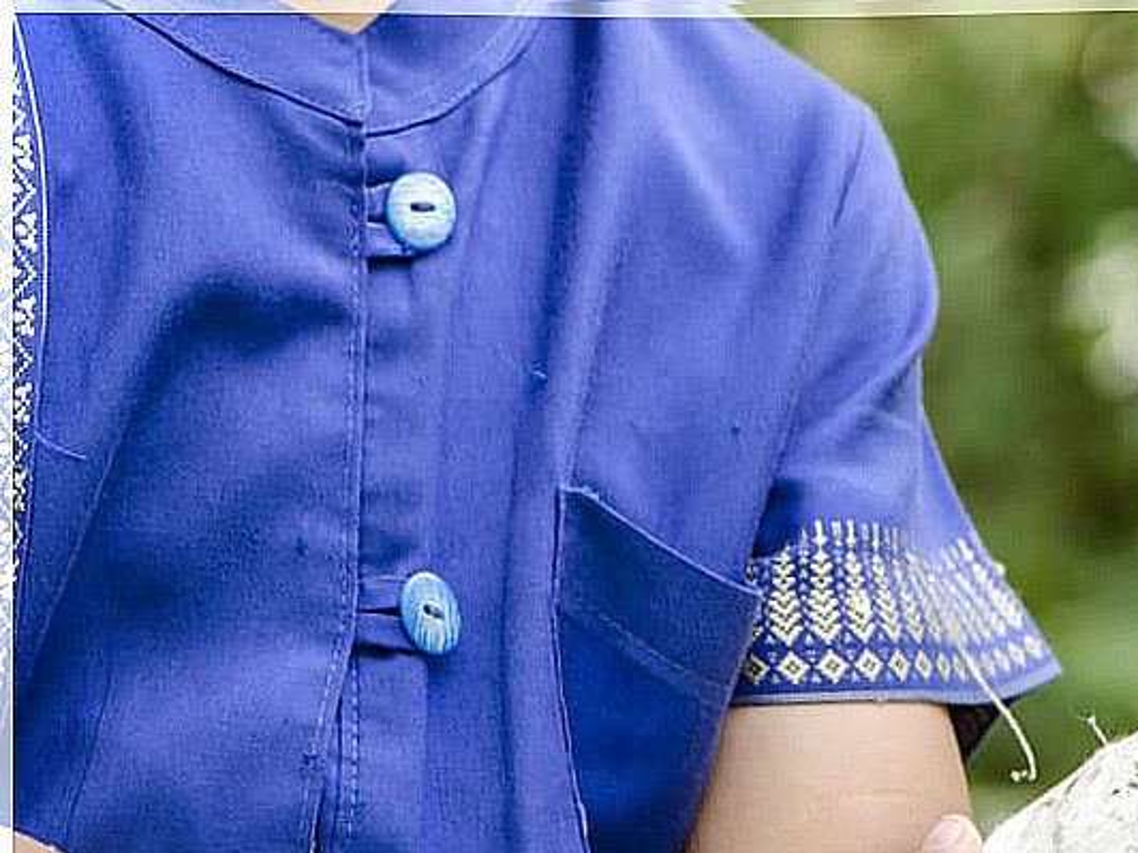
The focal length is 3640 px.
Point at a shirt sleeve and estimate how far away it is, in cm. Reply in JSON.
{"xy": [878, 499], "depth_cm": 89.7}
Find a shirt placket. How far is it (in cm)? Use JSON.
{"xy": [398, 565], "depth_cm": 83.7}
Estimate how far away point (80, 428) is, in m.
0.80
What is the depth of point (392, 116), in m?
0.85
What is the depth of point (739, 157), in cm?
91.0
